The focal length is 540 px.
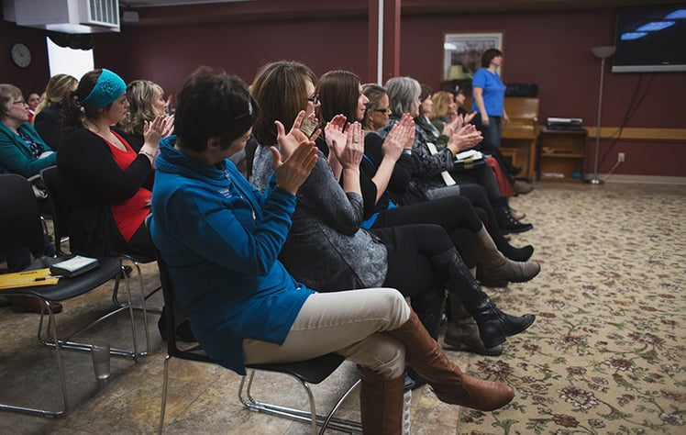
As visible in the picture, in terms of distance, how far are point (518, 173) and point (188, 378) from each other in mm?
5338

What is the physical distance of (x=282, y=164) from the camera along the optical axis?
1.41m

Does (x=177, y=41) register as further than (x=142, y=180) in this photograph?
Yes

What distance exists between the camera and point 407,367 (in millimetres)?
2076

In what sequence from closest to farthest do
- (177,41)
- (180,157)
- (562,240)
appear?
1. (180,157)
2. (562,240)
3. (177,41)

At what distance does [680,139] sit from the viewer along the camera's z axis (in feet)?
22.3

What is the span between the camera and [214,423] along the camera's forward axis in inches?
75.5

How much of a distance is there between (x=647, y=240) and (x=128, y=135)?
3.74 metres

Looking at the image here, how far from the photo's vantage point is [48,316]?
2.88 metres

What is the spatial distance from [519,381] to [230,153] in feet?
4.93

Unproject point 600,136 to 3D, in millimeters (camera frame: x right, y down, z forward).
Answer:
(3364, -1061, 7082)

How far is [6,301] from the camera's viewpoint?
3.06m

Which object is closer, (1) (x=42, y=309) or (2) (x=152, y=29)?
(1) (x=42, y=309)

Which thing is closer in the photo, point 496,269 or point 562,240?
point 496,269

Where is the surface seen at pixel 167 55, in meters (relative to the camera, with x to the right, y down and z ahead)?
(-2.80, -2.58, 8.64)

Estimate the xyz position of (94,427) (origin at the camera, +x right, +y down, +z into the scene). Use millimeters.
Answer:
(-878, 741, 1916)

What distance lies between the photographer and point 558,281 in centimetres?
329

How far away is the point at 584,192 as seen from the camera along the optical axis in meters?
6.25

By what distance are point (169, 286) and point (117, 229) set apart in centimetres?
110

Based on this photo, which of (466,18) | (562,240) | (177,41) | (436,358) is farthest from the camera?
(177,41)

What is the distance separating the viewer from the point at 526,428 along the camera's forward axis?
1853mm

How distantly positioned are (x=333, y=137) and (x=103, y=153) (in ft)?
3.65

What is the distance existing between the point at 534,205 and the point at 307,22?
14.2 feet
